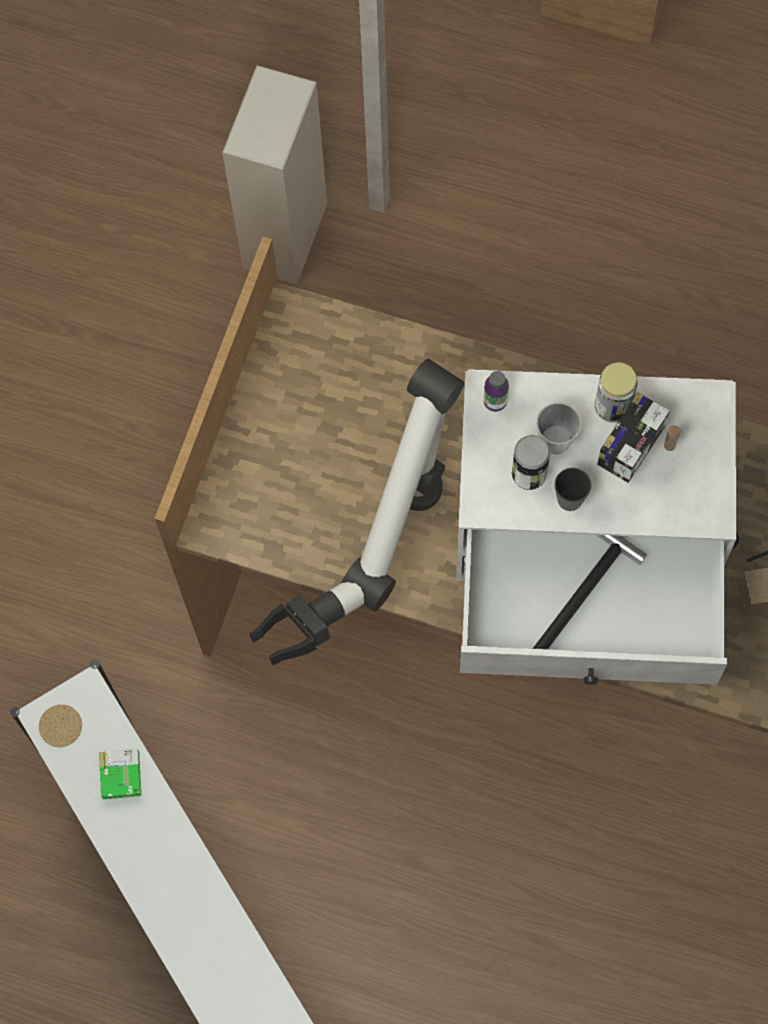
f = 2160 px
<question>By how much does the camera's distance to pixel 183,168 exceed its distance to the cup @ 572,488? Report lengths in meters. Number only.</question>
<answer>1.52</answer>
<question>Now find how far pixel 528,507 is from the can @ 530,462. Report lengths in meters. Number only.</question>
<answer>0.13</answer>
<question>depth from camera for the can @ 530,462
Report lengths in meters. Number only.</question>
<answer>3.93</answer>
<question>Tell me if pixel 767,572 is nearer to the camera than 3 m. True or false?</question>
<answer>false</answer>
